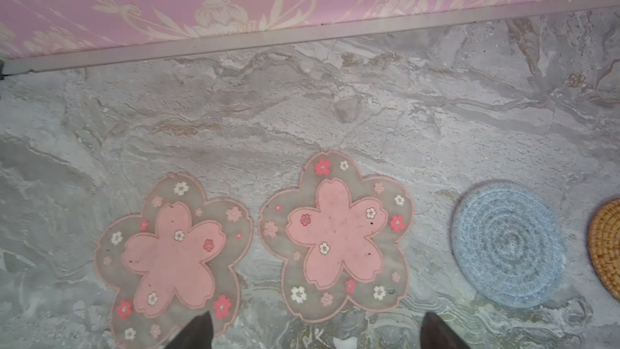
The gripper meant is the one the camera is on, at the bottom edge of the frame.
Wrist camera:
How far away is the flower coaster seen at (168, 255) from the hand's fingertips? Roughly 0.227 m.
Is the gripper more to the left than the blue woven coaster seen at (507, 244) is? Yep.
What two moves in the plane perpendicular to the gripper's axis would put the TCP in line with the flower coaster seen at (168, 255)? It's 0.142 m left and 0.100 m down in the gripper's frame.
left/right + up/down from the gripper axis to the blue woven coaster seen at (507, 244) Move 0.186 m right and 0.087 m down.
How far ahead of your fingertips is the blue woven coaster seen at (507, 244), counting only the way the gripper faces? 0.141 m ahead.
